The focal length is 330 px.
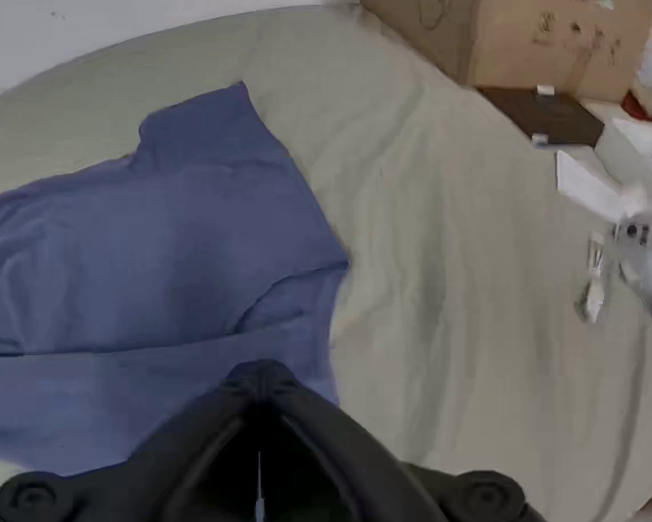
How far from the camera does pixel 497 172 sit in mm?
347

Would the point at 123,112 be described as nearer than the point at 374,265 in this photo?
No

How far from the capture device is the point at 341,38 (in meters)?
0.60

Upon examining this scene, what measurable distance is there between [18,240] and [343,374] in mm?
412

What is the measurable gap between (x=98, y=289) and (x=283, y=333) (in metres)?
0.18

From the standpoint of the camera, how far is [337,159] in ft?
1.16

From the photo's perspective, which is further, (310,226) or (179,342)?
(310,226)

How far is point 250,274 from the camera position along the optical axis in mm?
268

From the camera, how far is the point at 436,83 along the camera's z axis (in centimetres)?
47.3

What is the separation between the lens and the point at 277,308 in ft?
0.82

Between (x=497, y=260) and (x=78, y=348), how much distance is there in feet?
1.25

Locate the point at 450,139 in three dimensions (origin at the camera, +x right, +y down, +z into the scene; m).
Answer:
(0.163, -0.147, 0.380)

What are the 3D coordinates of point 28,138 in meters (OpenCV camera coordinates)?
(-0.582, -0.239, 0.423)

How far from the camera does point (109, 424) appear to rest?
189 millimetres

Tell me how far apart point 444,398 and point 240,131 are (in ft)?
1.21

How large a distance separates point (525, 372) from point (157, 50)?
3.060ft

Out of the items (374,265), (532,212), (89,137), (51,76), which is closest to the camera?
(374,265)

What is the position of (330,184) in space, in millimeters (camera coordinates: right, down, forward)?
(6, -78, 329)

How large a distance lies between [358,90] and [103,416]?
0.51 meters

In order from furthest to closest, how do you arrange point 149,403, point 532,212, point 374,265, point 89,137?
point 89,137 → point 532,212 → point 374,265 → point 149,403

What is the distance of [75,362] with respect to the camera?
0.695ft

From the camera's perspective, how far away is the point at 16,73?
1.979ft

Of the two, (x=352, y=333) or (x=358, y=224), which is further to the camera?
(x=358, y=224)
